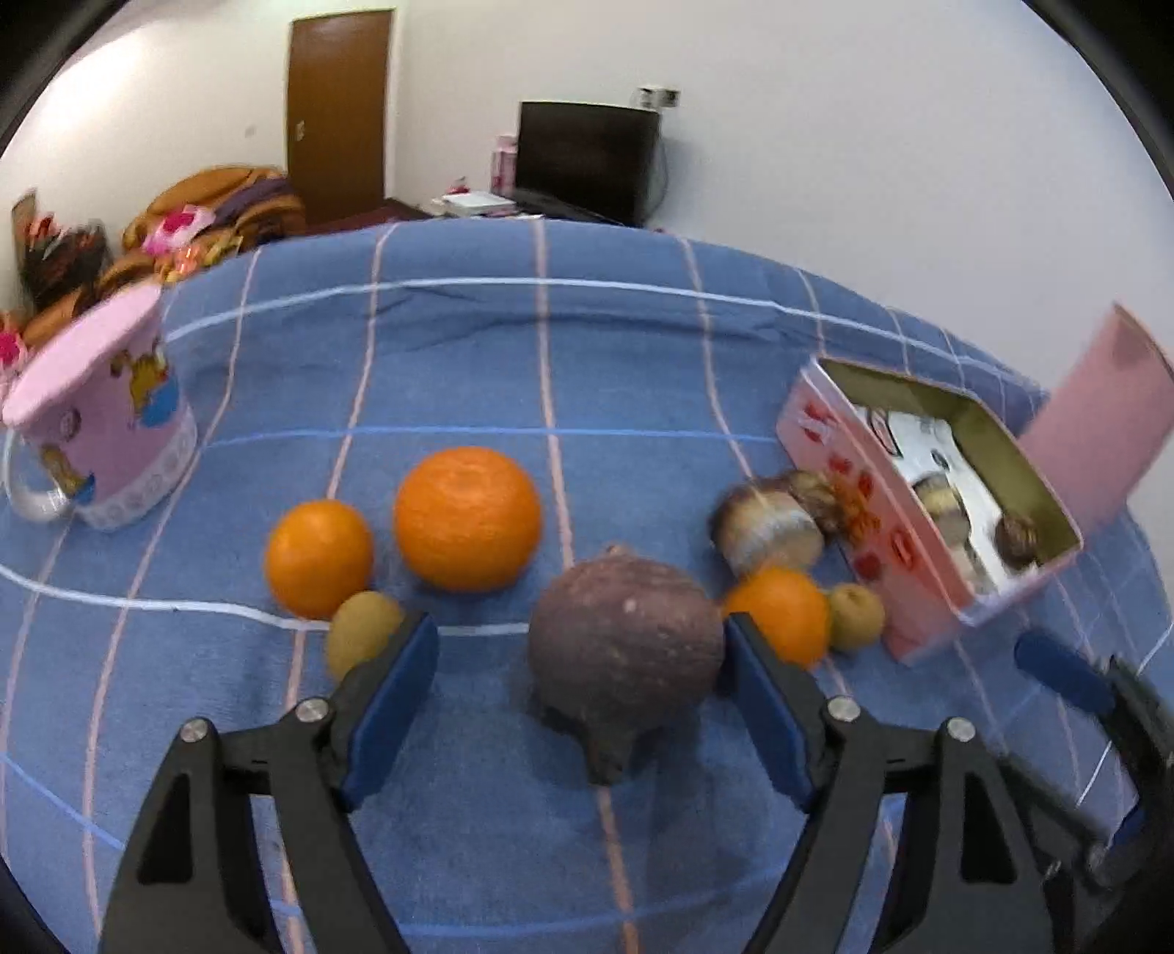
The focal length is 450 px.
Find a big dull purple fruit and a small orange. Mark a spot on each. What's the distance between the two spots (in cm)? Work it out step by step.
Big dull purple fruit: at (625, 637), depth ≈ 9.2 cm
Small orange: at (467, 514), depth ≈ 12.4 cm
Difference in the image plane ≈ 4.8 cm
Depth difference = 12.4 − 9.2 = 3.2 cm
Total distance = √(difference in the image plane² + depth difference²) = √(4.8² + 3.2²) = 5.8 cm
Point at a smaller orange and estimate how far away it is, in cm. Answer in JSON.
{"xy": [784, 604], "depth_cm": 11.8}
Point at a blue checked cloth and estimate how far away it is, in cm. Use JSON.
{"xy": [621, 362], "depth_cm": 22.5}
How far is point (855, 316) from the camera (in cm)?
25.2
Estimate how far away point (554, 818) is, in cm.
9.8
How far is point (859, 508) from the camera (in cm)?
16.6
